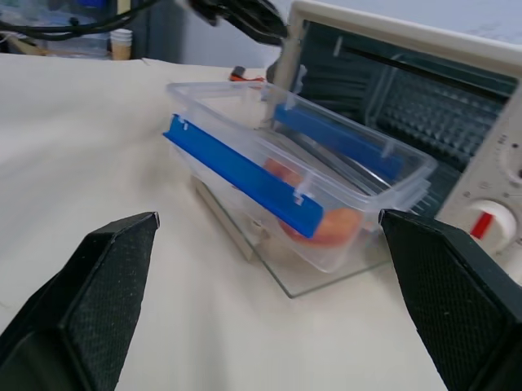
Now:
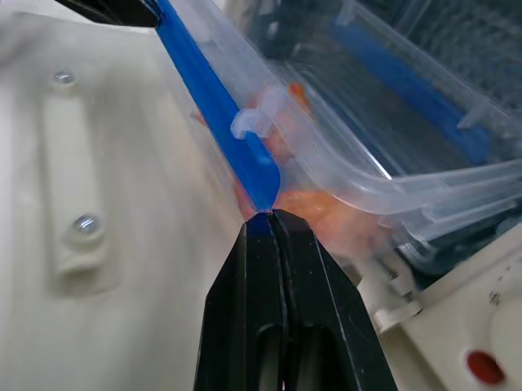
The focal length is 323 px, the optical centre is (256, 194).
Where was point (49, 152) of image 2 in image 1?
[204, 196]
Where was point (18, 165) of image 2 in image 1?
[193, 203]
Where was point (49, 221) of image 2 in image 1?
[224, 227]
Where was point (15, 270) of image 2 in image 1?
[221, 249]
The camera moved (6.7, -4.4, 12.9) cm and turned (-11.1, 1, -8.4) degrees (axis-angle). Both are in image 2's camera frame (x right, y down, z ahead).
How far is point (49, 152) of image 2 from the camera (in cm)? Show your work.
Match in image 1: (204, 196)
Lens distortion: small
With the camera's turn undone = (204, 196) rotated by (11.1, -1, 8.4) degrees = (202, 125)
Disparity in x = 202 - 49 = 153 px
Pixels from centre = 202 - 256 = -54 px
Depth = (focal length * move right - pixels from centre * move ahead) / disparity = (323 * 6.7 - (-54) * 12.9) / 153 = (2164.1 - (-696.6)) / 153 = 2860.7 / 153 = 18.7 cm
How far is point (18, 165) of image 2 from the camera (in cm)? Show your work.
Match in image 1: (193, 203)
Lens distortion: small
With the camera's turn undone = (193, 203) rotated by (11.1, -1, 8.4) degrees = (190, 130)
Disparity in x = 190 - 18 = 172 px
Pixels from centre = 190 - 256 = -66 px
Depth = (focal length * move right - pixels from centre * move ahead) / disparity = (323 * 6.7 - (-66) * 12.9) / 172 = (2164.1 - (-851.4)) / 172 = 3015.5 / 172 = 17.5 cm
